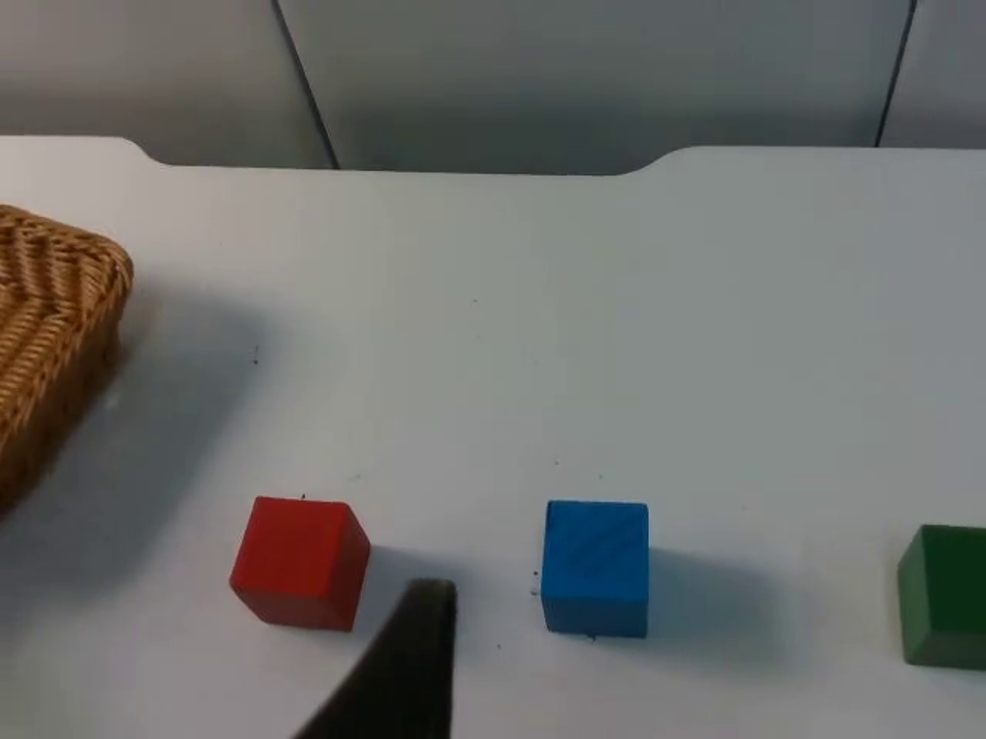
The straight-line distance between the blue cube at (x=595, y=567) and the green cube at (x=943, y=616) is 148 mm.
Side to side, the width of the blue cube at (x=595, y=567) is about 49 mm.
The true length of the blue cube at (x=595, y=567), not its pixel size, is 70 mm.
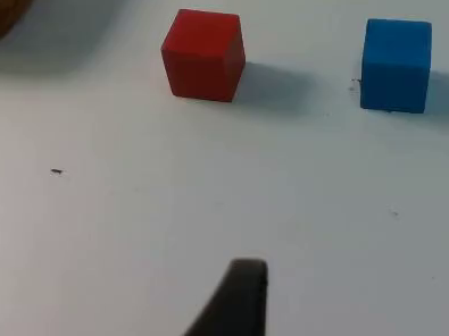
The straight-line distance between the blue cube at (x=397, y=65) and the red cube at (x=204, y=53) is 142 mm.
